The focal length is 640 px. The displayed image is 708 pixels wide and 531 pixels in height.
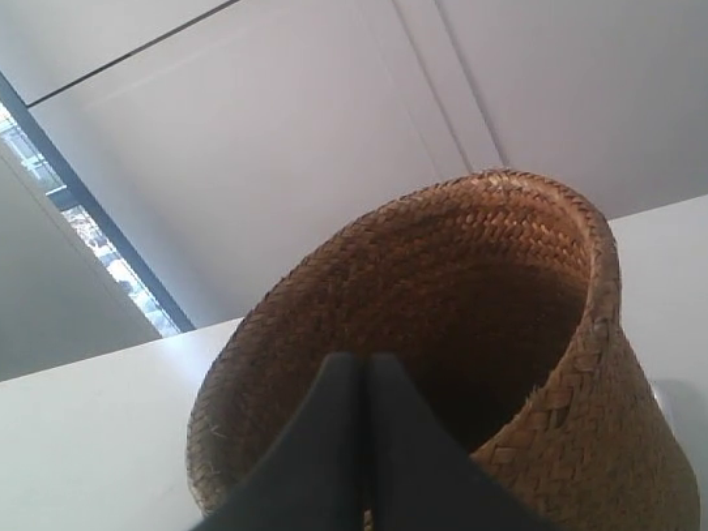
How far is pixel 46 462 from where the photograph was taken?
885 millimetres

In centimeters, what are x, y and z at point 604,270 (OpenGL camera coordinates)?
(11.3, -0.2, -29.3)

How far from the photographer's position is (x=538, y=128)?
104.8 centimetres

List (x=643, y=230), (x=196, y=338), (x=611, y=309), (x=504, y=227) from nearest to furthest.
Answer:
(x=611, y=309) → (x=504, y=227) → (x=643, y=230) → (x=196, y=338)

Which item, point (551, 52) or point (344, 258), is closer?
point (344, 258)

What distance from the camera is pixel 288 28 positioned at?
102.4 cm

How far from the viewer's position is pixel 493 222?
0.440 meters

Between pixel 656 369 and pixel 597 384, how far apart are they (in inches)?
12.77

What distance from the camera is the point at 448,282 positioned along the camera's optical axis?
0.496 metres

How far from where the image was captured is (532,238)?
42.1cm

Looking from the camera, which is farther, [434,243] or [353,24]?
[353,24]

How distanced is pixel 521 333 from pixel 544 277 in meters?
0.071

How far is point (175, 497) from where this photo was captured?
0.703 meters

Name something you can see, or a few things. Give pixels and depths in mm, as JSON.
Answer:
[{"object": "straw basket", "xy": [589, 439], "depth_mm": 286}]

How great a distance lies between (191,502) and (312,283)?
0.327 metres

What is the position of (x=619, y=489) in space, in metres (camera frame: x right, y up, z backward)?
(0.128, -0.108, -0.320)

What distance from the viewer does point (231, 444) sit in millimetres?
404

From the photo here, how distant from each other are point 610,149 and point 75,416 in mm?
923
